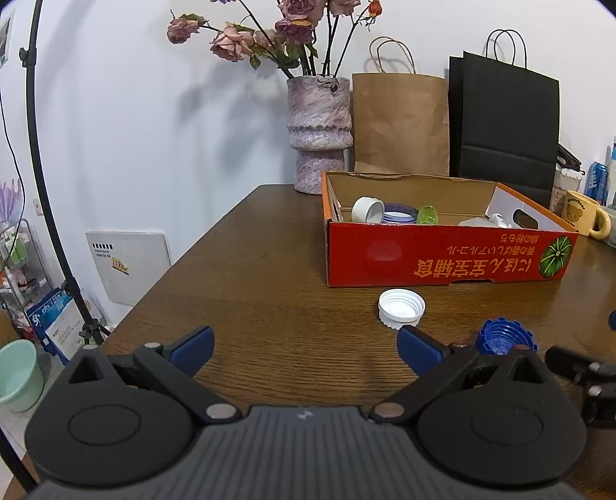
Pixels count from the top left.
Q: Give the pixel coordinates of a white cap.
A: (x=401, y=309)
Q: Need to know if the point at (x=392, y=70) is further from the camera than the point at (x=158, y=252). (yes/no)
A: no
